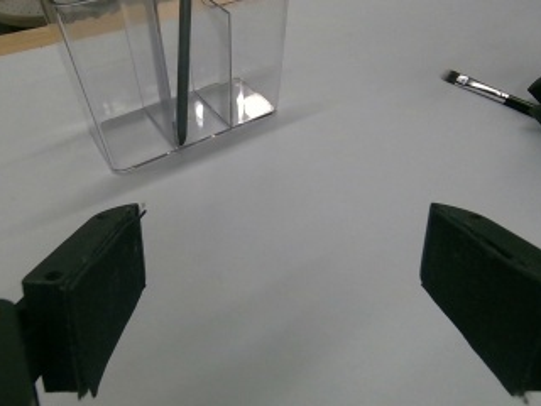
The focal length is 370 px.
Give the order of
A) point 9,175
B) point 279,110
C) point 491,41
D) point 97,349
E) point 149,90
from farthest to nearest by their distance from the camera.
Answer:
point 491,41
point 279,110
point 9,175
point 149,90
point 97,349

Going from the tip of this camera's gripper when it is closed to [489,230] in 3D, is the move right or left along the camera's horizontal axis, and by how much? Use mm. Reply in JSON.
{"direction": "right", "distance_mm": 45}

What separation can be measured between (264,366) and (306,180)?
11.6 cm

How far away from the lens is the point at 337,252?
19.8cm

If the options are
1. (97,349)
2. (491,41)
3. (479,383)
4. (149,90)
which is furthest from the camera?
(491,41)

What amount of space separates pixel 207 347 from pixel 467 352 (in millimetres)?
116

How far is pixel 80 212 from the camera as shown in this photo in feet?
0.668

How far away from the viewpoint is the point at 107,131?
0.201m

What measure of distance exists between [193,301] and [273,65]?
158 millimetres

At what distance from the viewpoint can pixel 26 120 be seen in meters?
0.254

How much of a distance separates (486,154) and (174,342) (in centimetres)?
23.3

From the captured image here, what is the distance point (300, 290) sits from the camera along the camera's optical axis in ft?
0.598

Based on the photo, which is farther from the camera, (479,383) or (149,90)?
(149,90)

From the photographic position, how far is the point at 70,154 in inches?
9.21

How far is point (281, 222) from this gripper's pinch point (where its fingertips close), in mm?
96

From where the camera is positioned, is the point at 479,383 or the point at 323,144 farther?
the point at 323,144

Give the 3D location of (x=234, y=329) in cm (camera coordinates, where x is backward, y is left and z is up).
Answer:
(-16.7, 1.7, -5.8)

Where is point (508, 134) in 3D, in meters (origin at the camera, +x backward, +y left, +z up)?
(-0.275, -0.171, 0.049)

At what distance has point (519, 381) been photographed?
7.0 cm

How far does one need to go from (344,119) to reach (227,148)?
0.302 feet

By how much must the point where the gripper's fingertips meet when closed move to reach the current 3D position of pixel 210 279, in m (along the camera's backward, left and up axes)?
(-0.068, 0.032, -0.031)

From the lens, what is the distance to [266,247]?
0.197 meters

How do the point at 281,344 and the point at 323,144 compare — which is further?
the point at 323,144

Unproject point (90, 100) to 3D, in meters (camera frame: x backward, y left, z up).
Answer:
(-0.183, 0.093, 0.053)

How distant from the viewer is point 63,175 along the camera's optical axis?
8.72 inches

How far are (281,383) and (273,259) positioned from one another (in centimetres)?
6.0

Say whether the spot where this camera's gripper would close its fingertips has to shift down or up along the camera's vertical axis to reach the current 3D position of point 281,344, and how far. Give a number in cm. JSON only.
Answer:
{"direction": "down", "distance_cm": 5.5}
